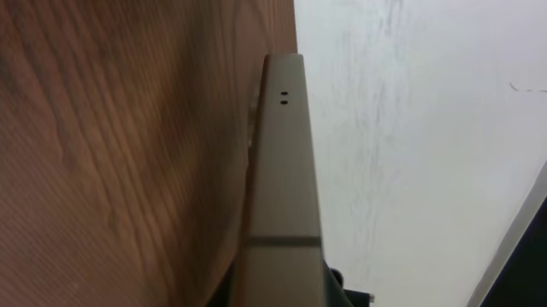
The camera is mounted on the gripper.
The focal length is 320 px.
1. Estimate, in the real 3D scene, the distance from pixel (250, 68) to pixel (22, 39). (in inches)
9.8 inches.
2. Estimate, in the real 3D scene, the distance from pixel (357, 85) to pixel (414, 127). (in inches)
4.1 inches.
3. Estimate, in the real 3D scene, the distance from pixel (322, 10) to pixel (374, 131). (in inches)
7.9 inches.
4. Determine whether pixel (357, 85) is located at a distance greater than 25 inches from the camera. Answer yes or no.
No.
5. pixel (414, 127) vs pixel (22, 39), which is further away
Pixel (414, 127).
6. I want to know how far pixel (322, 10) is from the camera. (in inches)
16.9 inches.
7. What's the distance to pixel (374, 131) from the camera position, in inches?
19.8 inches.
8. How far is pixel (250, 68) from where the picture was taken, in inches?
16.7 inches.
